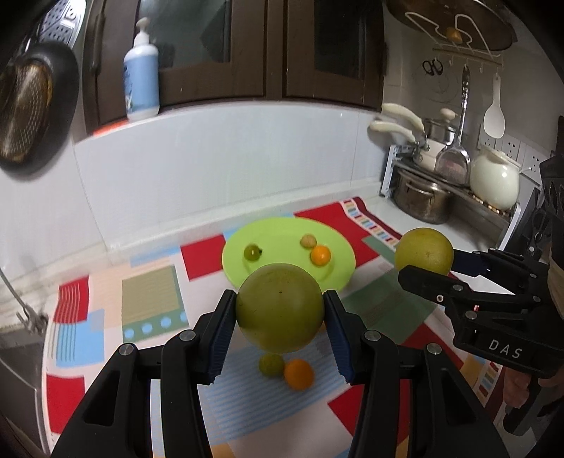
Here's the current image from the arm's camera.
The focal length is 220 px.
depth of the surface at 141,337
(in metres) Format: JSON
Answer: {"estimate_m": 0.228}
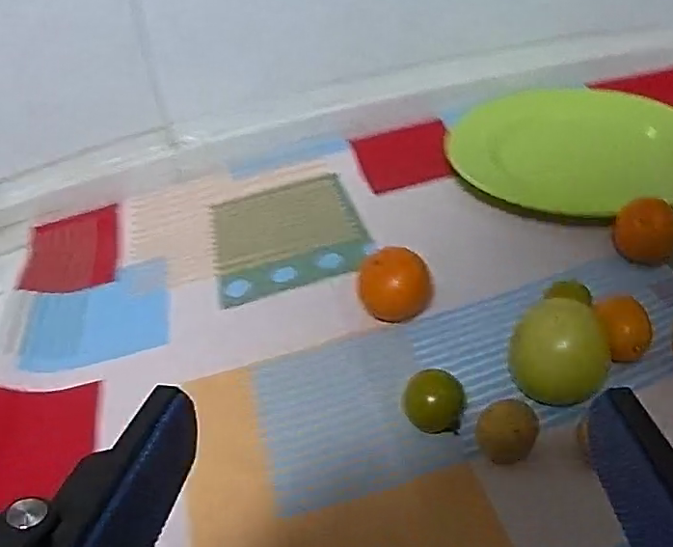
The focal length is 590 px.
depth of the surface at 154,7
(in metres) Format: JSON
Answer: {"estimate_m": 0.424}
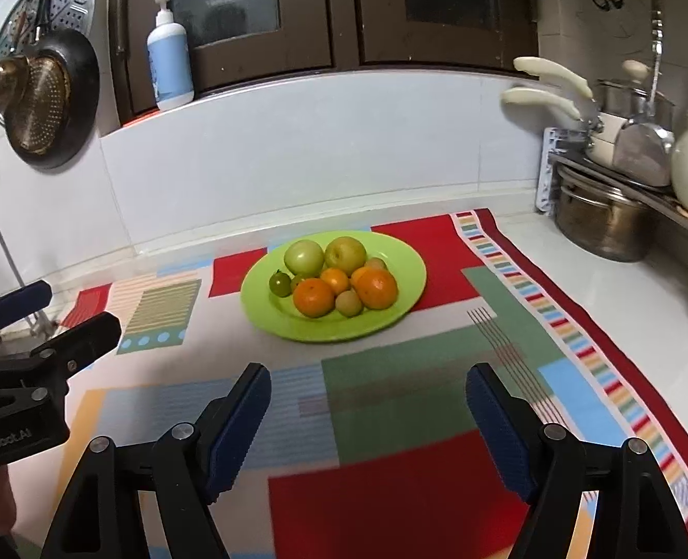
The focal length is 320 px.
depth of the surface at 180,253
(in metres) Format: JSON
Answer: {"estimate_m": 0.449}
